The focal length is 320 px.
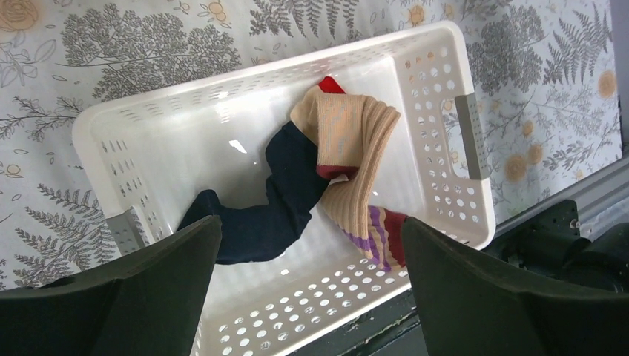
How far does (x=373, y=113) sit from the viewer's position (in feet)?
0.850

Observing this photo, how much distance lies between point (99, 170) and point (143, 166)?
0.265ft

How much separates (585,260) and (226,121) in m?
0.402

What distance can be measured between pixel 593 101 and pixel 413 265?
0.522 m

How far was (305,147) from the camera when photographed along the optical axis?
30.0cm

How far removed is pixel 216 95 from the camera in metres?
0.246

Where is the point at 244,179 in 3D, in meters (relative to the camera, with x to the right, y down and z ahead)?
(-0.067, -0.001, 0.296)

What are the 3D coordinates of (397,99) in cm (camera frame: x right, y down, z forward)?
(8.9, -8.9, 34.5)

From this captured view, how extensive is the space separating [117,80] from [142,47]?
0.034m

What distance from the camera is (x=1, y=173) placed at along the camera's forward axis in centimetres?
23.6

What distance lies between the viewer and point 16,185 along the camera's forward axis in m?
0.240

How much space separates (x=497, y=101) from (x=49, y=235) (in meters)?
0.489

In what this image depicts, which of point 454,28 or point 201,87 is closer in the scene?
point 201,87

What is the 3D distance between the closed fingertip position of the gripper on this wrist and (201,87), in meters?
0.117

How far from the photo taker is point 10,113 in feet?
0.767

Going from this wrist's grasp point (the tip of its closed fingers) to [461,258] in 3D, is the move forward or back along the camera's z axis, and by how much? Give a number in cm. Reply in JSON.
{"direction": "back", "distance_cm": 5.7}

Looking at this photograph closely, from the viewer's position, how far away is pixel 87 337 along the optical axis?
0.205 feet

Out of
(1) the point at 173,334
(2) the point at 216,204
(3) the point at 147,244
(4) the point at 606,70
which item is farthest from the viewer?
(4) the point at 606,70

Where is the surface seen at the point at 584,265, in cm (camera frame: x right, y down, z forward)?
(29.3, 9.1, 34.4)

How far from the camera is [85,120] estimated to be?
18.1 cm

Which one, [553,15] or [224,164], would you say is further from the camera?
[553,15]

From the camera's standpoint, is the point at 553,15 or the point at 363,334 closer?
the point at 363,334

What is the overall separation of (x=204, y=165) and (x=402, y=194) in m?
0.213

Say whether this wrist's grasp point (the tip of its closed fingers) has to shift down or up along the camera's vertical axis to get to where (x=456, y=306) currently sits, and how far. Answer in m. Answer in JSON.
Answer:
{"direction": "down", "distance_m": 0.018}

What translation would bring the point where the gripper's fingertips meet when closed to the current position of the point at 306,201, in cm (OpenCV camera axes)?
(-0.7, 0.0, 15.3)

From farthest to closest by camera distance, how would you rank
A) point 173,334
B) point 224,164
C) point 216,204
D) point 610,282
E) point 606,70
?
point 606,70 → point 610,282 → point 224,164 → point 216,204 → point 173,334

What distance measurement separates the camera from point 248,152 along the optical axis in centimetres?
29.4
